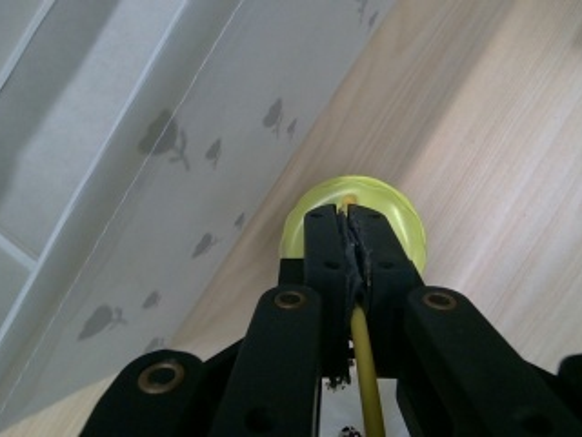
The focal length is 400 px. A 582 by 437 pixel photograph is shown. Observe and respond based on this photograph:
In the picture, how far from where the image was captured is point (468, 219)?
291mm

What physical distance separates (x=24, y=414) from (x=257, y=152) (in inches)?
6.78

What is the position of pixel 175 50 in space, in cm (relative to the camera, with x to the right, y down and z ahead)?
(-3.8, -5.6, 13.2)

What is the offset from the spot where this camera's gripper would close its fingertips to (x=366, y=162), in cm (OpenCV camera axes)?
(4.5, -5.0, 19.6)

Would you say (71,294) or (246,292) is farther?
(246,292)

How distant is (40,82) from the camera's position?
0.360 meters

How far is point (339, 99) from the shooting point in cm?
31.5

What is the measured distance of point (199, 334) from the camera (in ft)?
1.072

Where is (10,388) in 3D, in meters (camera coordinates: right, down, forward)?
(-0.108, 0.065, 0.154)

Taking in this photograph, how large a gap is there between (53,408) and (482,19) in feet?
1.577

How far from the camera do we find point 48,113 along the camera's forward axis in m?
0.357

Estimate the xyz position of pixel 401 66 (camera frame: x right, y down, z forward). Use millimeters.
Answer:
(87, -120, 307)

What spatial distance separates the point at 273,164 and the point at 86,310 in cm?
15.6

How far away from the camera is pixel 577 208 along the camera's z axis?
0.277 meters

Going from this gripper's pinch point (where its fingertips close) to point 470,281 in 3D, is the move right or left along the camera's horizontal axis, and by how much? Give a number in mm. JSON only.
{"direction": "right", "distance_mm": 119}

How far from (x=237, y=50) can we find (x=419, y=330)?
0.136 meters

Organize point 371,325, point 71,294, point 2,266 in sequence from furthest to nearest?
point 2,266, point 71,294, point 371,325

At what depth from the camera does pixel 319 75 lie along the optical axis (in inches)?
10.15

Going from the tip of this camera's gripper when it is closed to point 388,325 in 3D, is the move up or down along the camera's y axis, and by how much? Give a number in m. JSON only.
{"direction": "down", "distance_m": 0.017}

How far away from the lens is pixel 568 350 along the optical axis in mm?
273

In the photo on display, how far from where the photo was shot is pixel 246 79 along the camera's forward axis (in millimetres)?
180

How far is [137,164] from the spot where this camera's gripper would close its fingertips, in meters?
0.083

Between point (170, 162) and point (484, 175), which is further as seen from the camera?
point (484, 175)

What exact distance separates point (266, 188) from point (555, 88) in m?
0.230

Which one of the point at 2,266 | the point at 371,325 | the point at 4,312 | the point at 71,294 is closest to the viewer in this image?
the point at 371,325

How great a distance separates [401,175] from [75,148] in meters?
0.280

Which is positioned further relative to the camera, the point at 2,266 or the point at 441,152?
the point at 2,266
